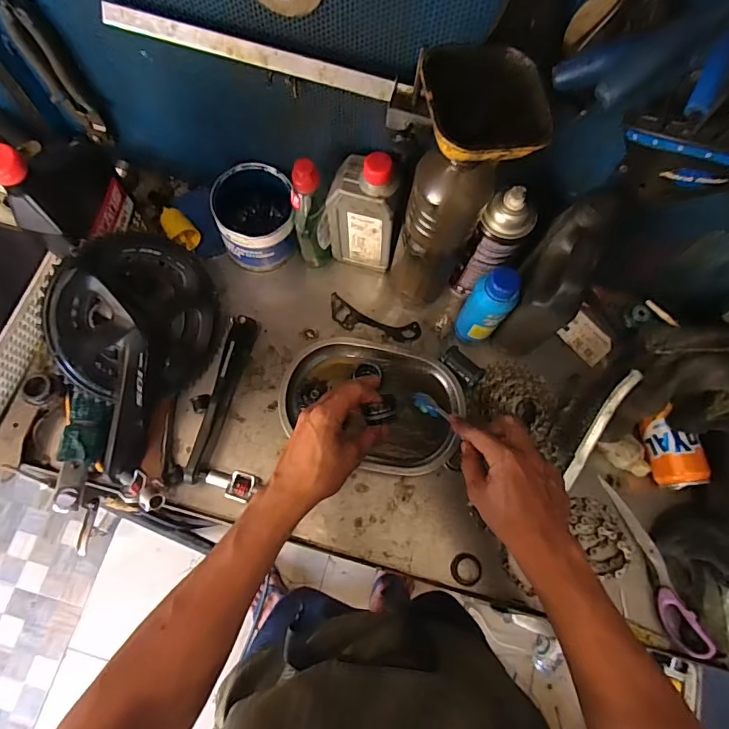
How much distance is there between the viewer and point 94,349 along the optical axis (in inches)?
19.99

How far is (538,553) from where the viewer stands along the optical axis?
410 mm

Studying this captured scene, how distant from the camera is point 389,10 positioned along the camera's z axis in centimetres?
39.3

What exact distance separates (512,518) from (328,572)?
1.028 m

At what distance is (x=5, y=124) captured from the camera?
655 millimetres

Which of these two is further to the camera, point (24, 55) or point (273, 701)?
point (24, 55)

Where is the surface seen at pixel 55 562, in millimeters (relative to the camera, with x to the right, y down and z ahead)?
(-855, 546, 1305)

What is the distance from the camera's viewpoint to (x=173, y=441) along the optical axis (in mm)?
573

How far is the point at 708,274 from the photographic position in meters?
0.566

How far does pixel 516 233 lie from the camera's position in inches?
19.76

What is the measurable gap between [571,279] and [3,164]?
1.669 feet

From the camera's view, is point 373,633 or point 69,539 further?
point 69,539

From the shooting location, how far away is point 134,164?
0.670 meters

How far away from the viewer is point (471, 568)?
537 mm

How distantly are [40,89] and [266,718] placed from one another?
0.694 m

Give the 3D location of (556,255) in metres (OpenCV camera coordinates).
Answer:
(0.196, -0.111, 0.482)

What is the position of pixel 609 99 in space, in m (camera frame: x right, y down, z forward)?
(0.156, -0.169, 0.301)

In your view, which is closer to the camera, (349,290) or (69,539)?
(349,290)

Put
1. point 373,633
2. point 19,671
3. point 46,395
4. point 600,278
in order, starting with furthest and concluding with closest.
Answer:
1. point 19,671
2. point 600,278
3. point 46,395
4. point 373,633

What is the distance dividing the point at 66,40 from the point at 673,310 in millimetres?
770

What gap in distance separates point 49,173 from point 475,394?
511mm

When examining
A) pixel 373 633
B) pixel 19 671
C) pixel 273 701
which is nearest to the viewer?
pixel 273 701

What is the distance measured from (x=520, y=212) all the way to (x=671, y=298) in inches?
10.73
